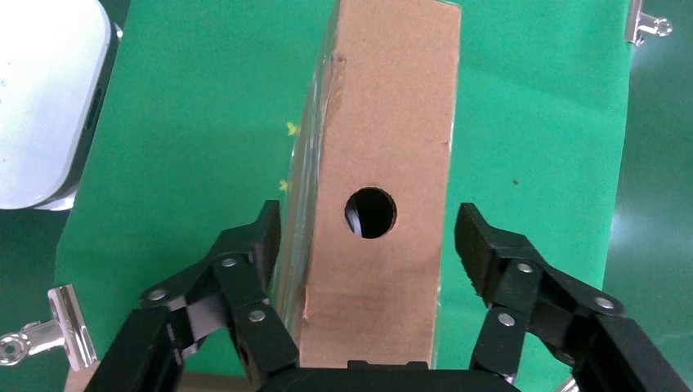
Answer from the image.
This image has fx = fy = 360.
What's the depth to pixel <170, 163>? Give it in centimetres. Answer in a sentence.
Seen from the camera, pixel <170, 163> lies at a depth of 37.1 centimetres.

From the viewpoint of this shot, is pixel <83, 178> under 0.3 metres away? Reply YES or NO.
NO.

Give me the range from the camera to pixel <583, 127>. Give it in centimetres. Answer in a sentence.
Seen from the camera, pixel <583, 127> lies at a depth of 44.8 centimetres.

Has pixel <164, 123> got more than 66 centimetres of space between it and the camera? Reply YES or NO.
NO.

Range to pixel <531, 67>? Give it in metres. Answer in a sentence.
From the viewpoint of this photo, pixel <531, 67> is 0.442 metres away.

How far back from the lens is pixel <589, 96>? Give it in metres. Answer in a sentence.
Pixel <589, 96> has a depth from the camera of 0.452 metres.

